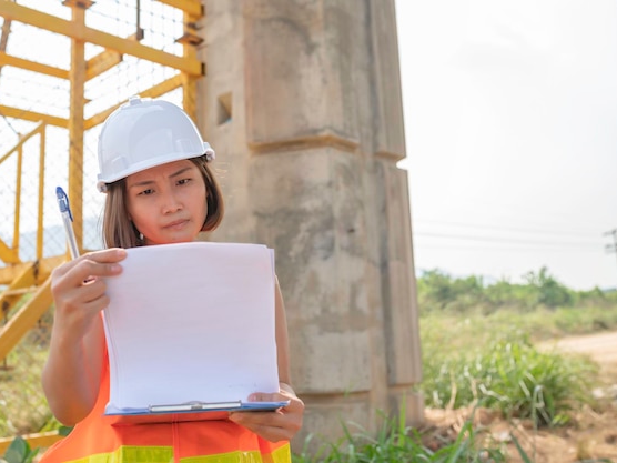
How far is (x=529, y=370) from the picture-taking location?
4.56m

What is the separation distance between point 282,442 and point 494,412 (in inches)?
126

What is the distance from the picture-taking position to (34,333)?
22.1ft

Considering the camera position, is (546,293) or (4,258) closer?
(4,258)

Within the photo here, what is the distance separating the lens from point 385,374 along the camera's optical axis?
3.42 metres

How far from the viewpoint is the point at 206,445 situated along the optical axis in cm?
123

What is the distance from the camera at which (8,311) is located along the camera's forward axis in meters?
3.97

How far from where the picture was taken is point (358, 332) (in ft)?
10.7

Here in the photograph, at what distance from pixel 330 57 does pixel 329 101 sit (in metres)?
0.24

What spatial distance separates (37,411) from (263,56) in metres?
3.43

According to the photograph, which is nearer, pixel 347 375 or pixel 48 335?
pixel 347 375

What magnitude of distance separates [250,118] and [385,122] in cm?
78

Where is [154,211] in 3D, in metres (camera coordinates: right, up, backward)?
(-0.32, 0.04, -1.37)

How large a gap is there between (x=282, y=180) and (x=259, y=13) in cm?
89

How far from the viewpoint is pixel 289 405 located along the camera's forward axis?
1.23 meters

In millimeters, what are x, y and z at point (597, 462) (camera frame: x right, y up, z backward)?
(1371, -1095, -3102)

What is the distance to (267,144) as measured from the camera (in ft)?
10.8

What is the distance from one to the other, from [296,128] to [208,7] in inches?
37.4

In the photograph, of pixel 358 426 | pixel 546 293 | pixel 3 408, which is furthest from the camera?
pixel 546 293

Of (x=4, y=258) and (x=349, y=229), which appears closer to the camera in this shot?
(x=349, y=229)

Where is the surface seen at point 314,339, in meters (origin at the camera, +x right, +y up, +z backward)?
(0.03, -0.53, -3.20)

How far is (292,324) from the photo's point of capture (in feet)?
10.6

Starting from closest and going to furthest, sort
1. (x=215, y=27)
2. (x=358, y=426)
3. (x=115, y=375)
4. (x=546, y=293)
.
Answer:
(x=115, y=375) < (x=358, y=426) < (x=215, y=27) < (x=546, y=293)
